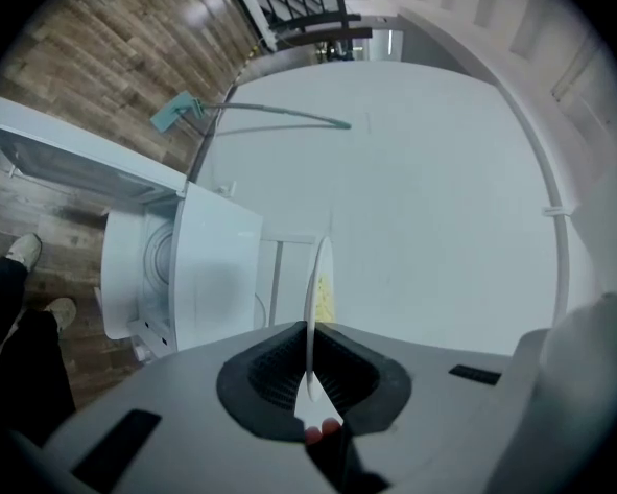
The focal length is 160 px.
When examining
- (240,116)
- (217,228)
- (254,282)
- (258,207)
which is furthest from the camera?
(240,116)

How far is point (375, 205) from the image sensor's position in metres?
0.500

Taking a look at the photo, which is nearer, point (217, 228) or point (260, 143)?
point (217, 228)

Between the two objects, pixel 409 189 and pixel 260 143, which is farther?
pixel 260 143

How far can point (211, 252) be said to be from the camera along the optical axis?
304 mm

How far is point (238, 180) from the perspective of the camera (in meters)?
0.648

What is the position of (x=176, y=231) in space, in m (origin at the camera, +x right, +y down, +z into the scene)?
(-0.232, -0.028, 0.230)

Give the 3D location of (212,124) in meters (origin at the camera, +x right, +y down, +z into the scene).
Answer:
(-0.628, -0.803, 0.783)

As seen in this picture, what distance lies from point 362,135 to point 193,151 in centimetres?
94.2

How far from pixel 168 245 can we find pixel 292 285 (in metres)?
0.391

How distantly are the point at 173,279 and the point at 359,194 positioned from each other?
55.9 cm

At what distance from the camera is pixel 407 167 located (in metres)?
0.486

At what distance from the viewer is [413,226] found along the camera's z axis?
0.461 m

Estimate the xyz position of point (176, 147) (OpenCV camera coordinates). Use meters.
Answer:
(-0.728, -0.552, 0.634)

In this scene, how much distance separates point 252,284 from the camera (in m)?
0.463

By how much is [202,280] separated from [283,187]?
0.445 meters

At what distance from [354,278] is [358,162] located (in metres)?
0.419

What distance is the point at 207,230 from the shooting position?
0.287 metres

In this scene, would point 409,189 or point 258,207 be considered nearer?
point 409,189

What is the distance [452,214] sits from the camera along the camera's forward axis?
430 mm

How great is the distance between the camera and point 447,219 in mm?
433

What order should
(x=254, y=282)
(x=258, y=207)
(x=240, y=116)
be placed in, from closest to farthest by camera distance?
(x=254, y=282) < (x=258, y=207) < (x=240, y=116)

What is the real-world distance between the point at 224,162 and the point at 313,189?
20.11 inches
